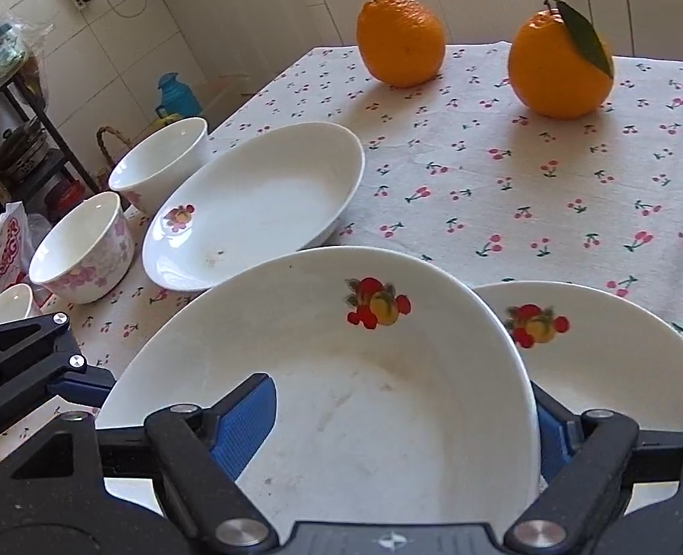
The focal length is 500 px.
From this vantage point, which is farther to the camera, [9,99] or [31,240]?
[9,99]

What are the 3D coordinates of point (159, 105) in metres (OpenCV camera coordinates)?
(-0.690, -0.634, 1.728)

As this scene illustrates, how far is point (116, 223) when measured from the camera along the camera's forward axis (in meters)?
0.39

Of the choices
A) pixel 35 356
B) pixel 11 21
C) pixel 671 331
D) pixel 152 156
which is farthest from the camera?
pixel 11 21

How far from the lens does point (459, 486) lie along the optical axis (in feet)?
0.41

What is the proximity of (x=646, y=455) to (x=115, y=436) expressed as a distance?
10.2cm

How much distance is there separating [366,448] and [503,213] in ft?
0.64

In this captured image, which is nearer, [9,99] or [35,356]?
[35,356]

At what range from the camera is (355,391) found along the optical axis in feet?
0.55

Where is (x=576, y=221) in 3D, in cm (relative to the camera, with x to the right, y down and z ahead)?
(13.5, -3.2, 27.0)

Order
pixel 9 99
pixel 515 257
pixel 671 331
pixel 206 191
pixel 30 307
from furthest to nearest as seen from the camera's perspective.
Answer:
pixel 9 99 > pixel 206 191 > pixel 30 307 > pixel 515 257 > pixel 671 331

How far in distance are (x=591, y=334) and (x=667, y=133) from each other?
0.634ft

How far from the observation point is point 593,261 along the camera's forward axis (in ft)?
0.81

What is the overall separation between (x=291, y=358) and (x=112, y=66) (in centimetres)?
190.8

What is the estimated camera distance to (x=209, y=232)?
39.8cm

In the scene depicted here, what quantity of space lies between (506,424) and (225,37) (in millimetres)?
1868

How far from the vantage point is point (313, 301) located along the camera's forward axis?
0.18m

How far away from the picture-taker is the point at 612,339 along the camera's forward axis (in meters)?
0.19

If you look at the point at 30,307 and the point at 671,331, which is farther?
the point at 30,307

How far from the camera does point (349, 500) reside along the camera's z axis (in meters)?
0.14

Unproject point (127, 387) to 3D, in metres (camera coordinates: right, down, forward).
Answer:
(-0.087, 0.044, 0.188)

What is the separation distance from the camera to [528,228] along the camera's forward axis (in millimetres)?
281

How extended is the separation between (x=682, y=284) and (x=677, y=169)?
9.2cm
